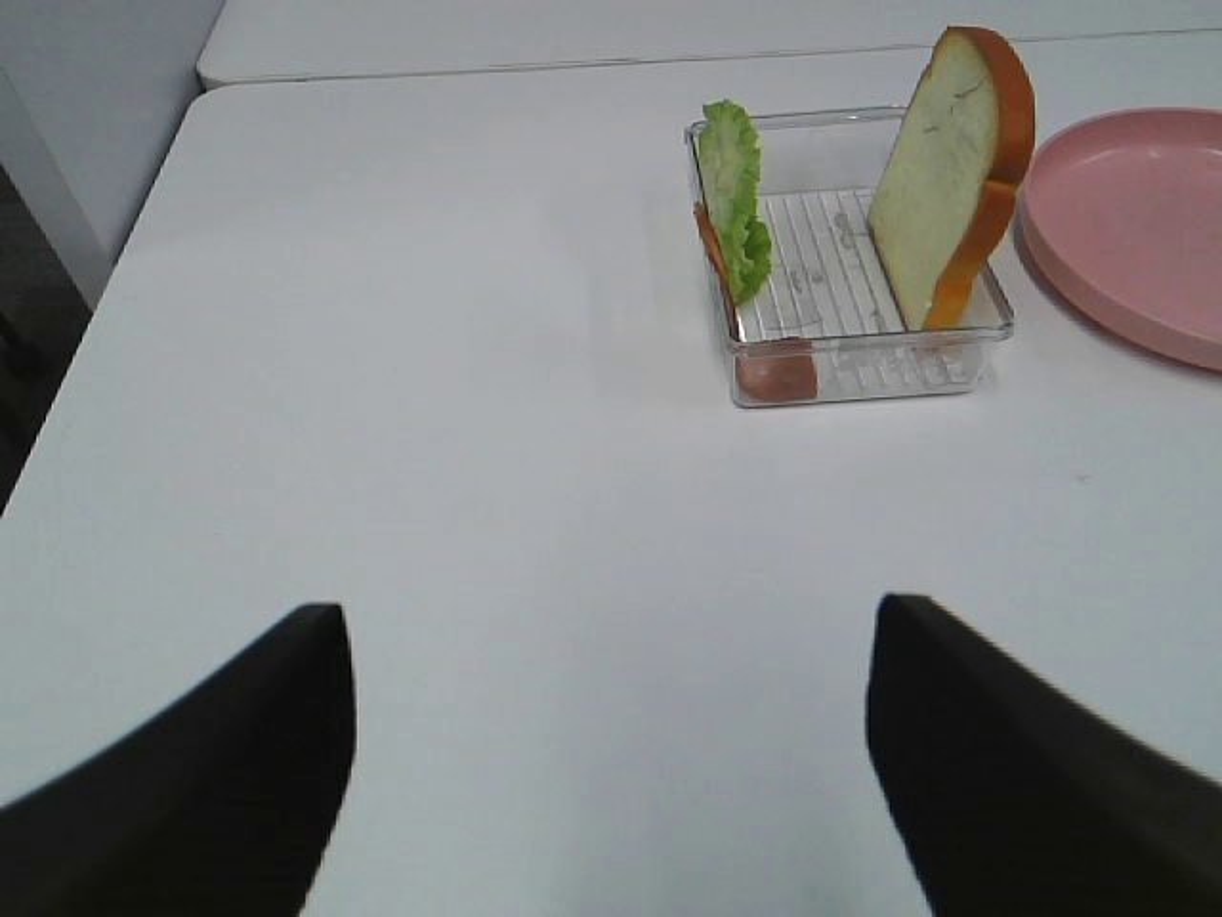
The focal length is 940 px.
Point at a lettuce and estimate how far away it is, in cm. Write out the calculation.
Position in the image: (736, 191)
Edges: (722, 102), (746, 303)
Apparent span = sqrt((746 - 722)^2 + (303 - 102)^2) = 202 px
Real span ≈ 10.6 cm
Depth = focal length * real span / apparent span = 940 * 10.6 / 202 = 49.3 cm
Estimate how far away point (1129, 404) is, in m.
0.467
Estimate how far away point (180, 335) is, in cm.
51.8
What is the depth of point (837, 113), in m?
0.554
